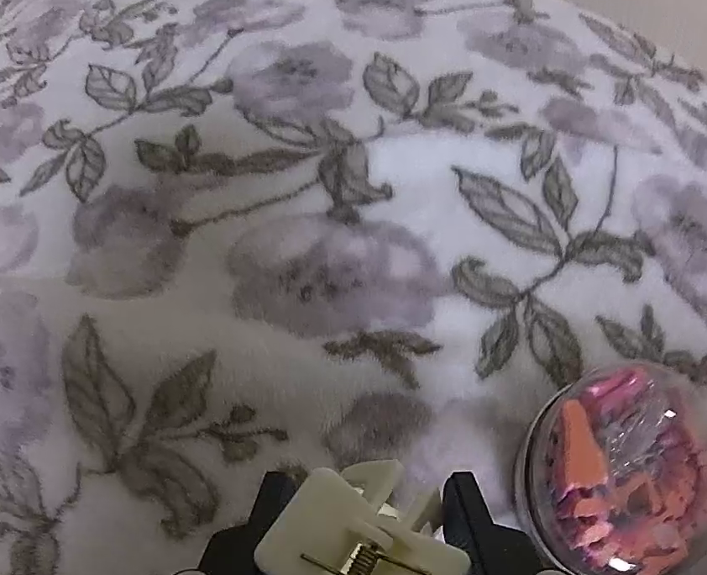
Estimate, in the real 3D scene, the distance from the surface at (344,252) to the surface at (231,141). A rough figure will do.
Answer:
8 centimeters
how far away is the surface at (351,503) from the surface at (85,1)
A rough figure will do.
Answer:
38 centimeters
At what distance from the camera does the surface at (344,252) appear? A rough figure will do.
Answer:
19 centimeters
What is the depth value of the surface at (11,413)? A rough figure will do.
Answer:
15 centimeters
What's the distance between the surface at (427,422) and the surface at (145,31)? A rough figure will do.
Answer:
27 centimeters
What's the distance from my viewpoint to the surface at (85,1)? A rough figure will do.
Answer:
30 centimeters
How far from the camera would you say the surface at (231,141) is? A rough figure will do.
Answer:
22 centimeters
